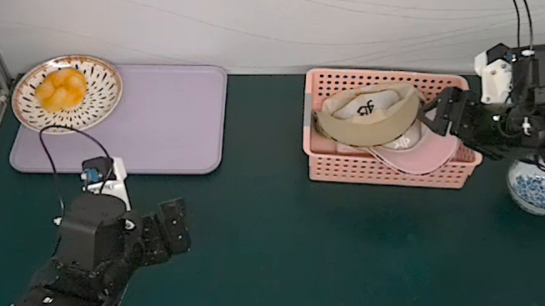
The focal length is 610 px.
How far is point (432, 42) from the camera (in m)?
1.24
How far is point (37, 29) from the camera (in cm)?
115.1
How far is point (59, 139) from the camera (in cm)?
112.0
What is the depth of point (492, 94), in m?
0.82
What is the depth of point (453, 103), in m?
0.83
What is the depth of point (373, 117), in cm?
105.9
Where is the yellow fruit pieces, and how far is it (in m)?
(65, 88), 1.160 m
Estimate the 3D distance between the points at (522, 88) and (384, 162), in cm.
28.5
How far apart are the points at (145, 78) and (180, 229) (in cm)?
53.8
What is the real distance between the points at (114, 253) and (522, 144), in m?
0.47
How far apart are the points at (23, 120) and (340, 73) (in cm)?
59.1
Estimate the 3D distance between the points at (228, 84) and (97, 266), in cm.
63.6
